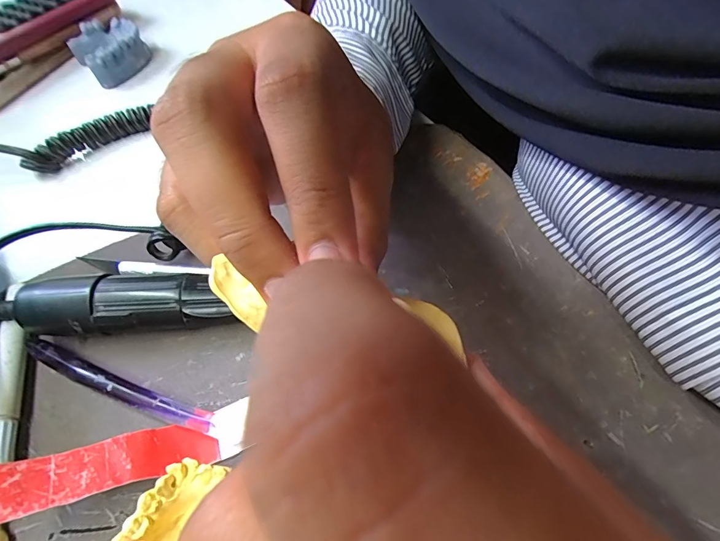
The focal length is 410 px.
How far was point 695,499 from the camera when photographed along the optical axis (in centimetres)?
14.9

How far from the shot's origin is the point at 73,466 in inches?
5.91

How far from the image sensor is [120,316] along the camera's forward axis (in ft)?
0.589

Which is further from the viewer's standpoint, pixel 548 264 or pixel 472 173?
pixel 472 173

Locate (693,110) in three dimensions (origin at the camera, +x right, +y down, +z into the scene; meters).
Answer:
(0.098, -0.047, 0.119)

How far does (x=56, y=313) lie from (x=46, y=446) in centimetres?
5.6

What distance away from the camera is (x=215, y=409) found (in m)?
0.177

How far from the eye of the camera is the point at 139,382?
0.608ft

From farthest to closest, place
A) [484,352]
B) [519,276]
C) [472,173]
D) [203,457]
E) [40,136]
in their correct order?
1. [40,136]
2. [472,173]
3. [519,276]
4. [484,352]
5. [203,457]

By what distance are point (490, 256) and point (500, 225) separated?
0.023 metres

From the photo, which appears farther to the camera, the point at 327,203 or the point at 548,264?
the point at 548,264

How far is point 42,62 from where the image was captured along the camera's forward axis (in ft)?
1.096

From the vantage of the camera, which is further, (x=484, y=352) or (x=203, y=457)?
(x=484, y=352)

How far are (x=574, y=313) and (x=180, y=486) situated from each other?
0.594ft

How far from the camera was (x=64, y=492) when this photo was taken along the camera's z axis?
5.63 inches

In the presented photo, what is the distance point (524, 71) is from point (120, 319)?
20.5cm

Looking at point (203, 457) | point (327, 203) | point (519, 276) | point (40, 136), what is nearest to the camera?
point (327, 203)

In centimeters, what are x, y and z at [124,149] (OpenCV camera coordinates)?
(-16.6, -8.5, 28.7)

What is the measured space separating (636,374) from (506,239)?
0.284ft

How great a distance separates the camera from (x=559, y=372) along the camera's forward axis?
17.8cm

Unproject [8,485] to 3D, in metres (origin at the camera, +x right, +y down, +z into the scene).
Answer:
(-0.121, 0.074, 0.140)

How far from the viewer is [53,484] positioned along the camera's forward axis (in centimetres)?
14.4

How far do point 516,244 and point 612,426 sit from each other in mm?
96
